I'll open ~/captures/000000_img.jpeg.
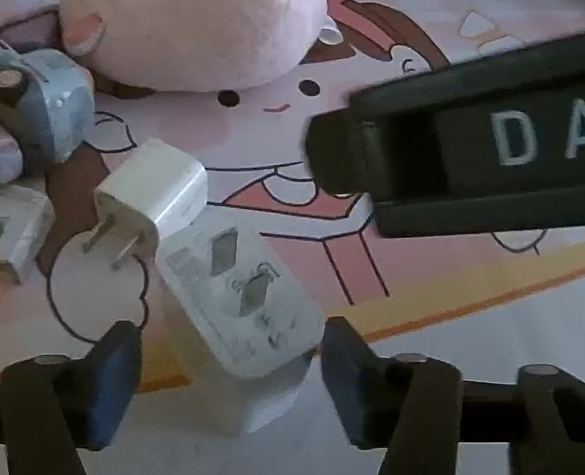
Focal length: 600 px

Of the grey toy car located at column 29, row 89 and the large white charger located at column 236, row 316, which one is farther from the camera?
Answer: grey toy car
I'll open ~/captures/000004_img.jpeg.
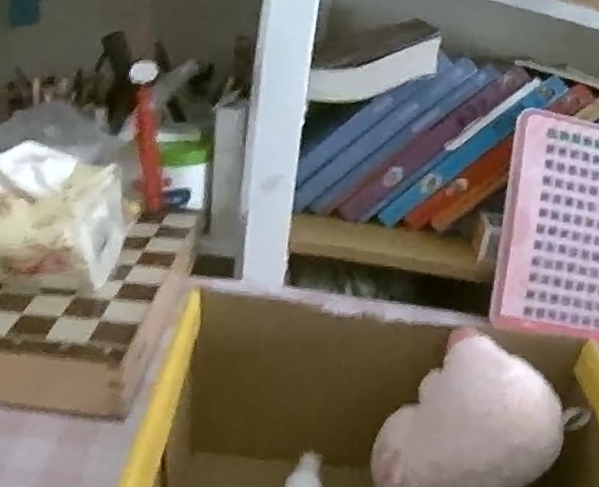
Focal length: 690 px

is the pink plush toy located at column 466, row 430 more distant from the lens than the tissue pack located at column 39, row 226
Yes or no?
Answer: No
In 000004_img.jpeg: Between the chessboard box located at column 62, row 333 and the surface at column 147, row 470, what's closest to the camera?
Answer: surface at column 147, row 470
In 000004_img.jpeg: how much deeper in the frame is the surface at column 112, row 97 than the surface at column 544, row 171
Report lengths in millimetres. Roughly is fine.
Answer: 161
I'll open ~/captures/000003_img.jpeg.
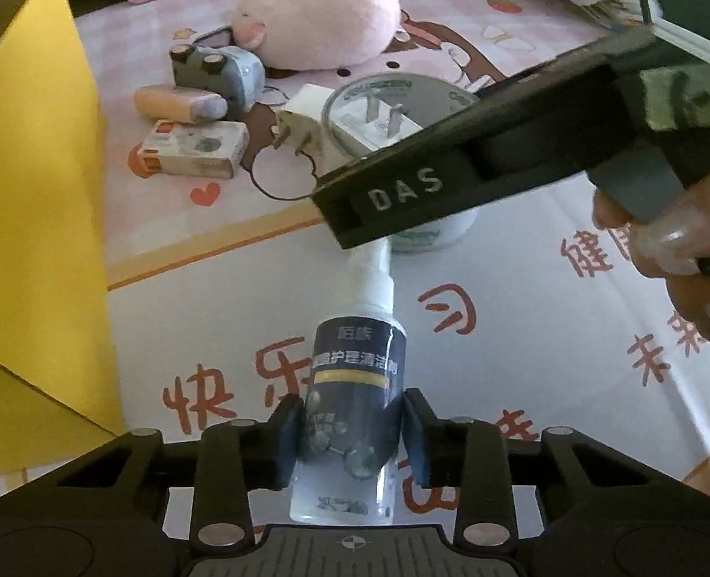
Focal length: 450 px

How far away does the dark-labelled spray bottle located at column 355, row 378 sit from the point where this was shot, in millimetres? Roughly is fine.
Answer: 136
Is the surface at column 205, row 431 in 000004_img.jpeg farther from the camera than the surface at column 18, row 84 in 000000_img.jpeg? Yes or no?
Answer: Yes
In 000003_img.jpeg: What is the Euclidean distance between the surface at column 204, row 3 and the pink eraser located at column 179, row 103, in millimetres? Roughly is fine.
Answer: 217
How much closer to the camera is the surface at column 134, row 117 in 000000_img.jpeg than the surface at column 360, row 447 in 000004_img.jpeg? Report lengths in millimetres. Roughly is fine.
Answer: 182
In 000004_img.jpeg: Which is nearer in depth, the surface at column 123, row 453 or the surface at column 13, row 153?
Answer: surface at column 123, row 453
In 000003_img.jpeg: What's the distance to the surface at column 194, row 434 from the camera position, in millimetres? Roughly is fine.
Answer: 162
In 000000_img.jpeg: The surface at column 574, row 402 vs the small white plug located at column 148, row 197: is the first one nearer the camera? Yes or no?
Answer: Yes
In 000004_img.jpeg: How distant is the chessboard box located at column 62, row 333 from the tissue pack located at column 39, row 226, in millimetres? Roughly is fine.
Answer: 82
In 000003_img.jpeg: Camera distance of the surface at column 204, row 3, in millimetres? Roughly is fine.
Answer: 351
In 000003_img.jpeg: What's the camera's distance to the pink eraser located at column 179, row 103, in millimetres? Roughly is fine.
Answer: 222
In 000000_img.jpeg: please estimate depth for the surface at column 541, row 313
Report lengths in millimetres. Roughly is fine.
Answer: 208
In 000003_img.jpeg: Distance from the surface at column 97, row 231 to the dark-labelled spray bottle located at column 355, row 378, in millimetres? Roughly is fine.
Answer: 153
